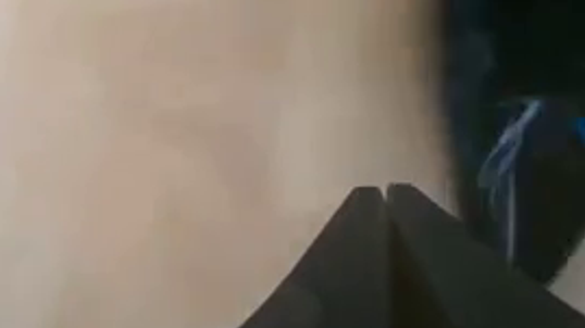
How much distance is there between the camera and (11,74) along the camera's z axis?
0.572ft

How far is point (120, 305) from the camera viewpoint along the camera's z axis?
140 millimetres

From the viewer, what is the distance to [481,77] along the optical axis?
12.8 cm

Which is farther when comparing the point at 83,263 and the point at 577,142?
the point at 83,263

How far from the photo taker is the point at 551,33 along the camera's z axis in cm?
12.6

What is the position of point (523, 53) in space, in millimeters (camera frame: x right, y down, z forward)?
(42, -20, 127)

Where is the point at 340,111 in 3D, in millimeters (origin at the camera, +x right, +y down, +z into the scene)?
(10, -10, 139)

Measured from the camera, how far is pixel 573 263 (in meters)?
0.114

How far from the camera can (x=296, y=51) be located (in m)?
0.148

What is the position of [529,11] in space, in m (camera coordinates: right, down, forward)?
(0.045, -0.029, 0.129)

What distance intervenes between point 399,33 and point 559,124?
3.8 centimetres

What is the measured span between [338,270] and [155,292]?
7.0 cm

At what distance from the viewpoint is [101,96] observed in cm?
16.2

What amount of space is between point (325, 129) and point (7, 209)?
73 mm

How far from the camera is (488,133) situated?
0.405ft

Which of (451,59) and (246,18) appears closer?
(451,59)

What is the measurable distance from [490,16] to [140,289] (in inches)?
3.35

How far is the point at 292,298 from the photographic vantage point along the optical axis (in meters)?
0.071

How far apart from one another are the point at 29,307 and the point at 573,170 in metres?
0.107

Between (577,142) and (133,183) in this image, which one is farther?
(133,183)
